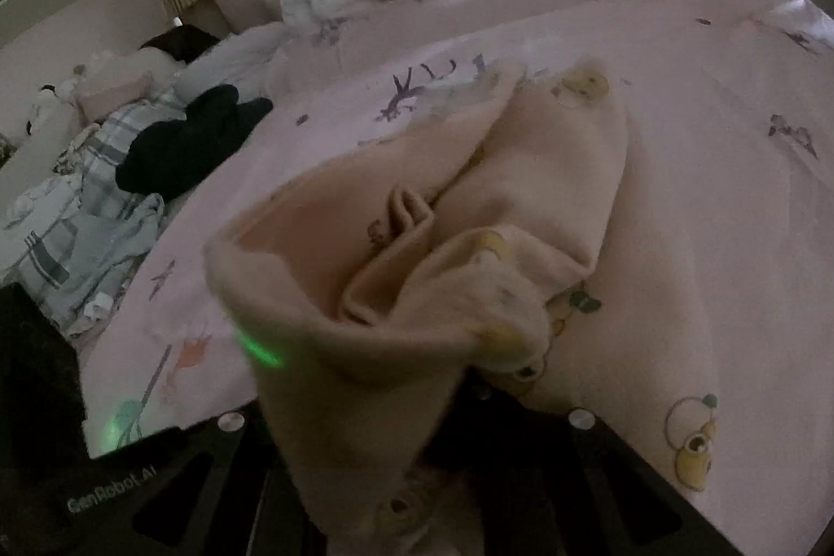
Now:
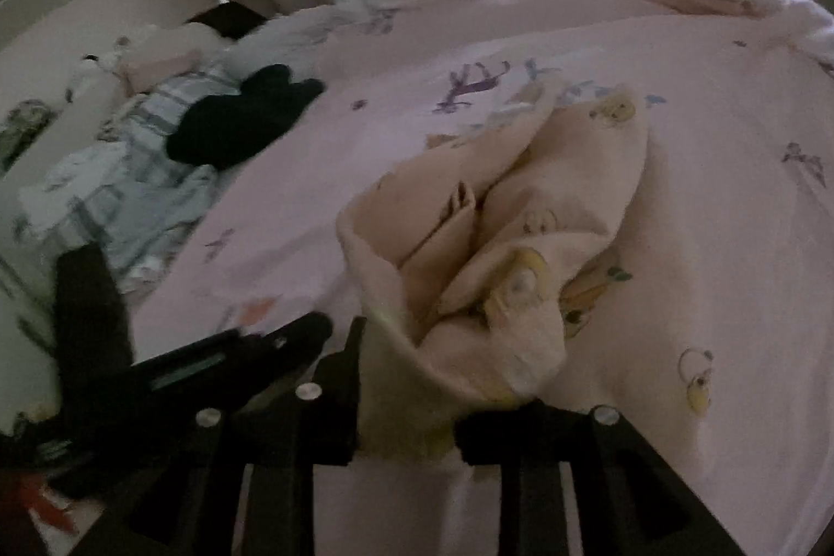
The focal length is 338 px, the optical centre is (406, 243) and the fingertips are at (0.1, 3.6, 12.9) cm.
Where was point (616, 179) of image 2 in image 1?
[594, 171]
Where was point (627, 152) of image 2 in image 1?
[604, 136]
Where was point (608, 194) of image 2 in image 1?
[584, 191]
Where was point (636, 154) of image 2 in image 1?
[615, 136]
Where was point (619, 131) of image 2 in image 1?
[592, 111]
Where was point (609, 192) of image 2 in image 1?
[586, 188]
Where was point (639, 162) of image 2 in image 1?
[621, 145]
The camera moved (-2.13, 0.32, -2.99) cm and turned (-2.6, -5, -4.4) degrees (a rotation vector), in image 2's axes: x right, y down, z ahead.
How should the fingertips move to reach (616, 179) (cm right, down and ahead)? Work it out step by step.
Match in image 1: (594, 171)
Lens distortion: too large to triangulate
Depth by eye ≈ 13.2 cm
Right of the camera ≈ 9.7 cm
Down from the camera ≈ -2.9 cm
Offset = (right, down, depth) - fingertips = (9.7, -2.9, 13.2) - (0.1, 3.6, 12.9) = (9.6, -6.5, 0.3) cm
Between the fingers? no
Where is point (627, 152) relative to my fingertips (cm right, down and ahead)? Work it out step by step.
Match in image 1: (604, 136)
Lens distortion: too large to triangulate
Depth by eye ≈ 14.3 cm
Right of the camera ≈ 11.5 cm
Down from the camera ≈ -4.7 cm
Offset = (right, down, depth) - fingertips = (11.5, -4.7, 14.3) - (0.1, 3.6, 12.9) = (11.4, -8.3, 1.4) cm
Between the fingers? no
